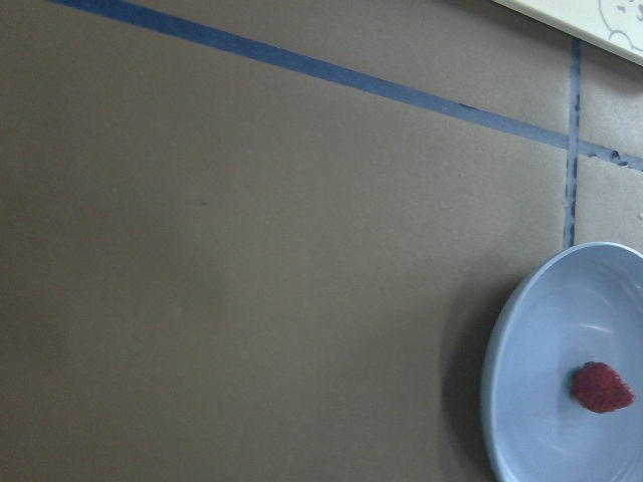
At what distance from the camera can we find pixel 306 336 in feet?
0.805

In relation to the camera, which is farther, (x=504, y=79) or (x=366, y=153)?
(x=504, y=79)

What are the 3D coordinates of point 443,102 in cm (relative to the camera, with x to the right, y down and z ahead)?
(7.6, -8.8, 29.2)

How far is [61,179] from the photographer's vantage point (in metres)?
0.214

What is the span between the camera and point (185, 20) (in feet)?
0.789

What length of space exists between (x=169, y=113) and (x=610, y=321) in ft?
1.004

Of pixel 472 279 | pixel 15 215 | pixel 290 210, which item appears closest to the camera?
pixel 15 215

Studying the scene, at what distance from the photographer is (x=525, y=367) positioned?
0.293 meters

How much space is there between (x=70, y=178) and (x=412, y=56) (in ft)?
0.666

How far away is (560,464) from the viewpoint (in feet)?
0.952

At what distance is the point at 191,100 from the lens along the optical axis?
236mm

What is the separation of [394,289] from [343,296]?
0.105 feet

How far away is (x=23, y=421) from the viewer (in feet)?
0.654

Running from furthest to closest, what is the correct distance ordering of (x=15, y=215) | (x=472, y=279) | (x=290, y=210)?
(x=472, y=279), (x=290, y=210), (x=15, y=215)

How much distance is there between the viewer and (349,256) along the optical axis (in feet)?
0.848

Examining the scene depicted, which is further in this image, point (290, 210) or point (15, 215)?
point (290, 210)

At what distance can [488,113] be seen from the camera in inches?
12.17

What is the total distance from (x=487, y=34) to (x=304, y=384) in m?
0.250

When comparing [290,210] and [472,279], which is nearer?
[290,210]

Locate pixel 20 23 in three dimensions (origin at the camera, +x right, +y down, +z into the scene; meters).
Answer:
(-0.140, -0.102, 0.215)

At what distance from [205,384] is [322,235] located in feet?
0.314

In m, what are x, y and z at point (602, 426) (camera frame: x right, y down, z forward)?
(0.183, 0.119, 0.303)

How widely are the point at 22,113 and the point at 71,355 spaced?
11.2 centimetres
